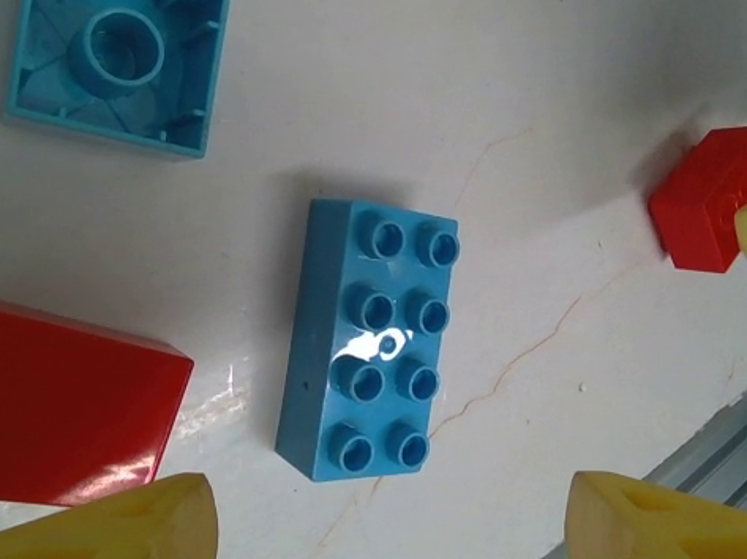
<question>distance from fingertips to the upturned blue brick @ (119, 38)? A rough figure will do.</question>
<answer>The separation between the fingertips and the upturned blue brick @ (119, 38) measures 9cm.</answer>
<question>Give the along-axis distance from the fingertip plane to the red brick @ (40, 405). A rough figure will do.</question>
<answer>The gripper's remaining advance to be level with the red brick @ (40, 405) is 2cm.</answer>
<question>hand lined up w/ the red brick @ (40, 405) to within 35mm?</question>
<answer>Nope</answer>
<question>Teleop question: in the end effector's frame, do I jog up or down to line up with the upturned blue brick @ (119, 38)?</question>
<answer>For pointing at the upturned blue brick @ (119, 38), the required vertical shift in the gripper frame is up.</answer>
